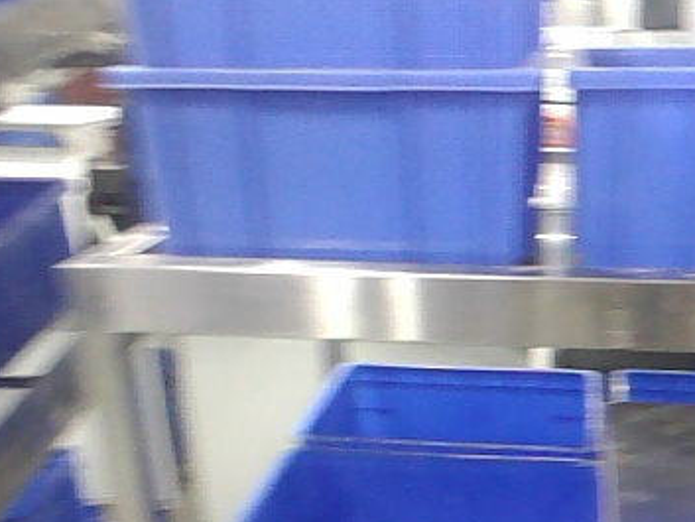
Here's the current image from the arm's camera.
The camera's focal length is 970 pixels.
Tell me if the blue crate at x=335, y=166 would slide into a 7.3 cm opening without touching the sides.
No

Longest visible extent of the blue crate at x=335, y=166, in cm? Round it.
33 cm

Estimate the distance between the camera and the blue crate at x=335, y=166. I need it in cm. Round it.
79 cm

